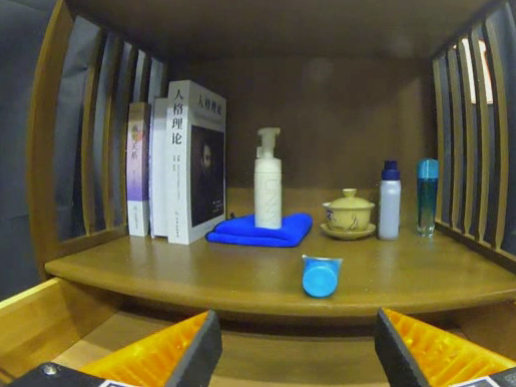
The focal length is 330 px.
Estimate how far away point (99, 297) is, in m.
0.352
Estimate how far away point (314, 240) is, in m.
0.495
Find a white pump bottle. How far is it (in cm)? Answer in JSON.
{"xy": [266, 162], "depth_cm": 51.6}
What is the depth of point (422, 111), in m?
0.586
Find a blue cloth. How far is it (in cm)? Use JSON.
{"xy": [233, 231], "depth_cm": 47.4}
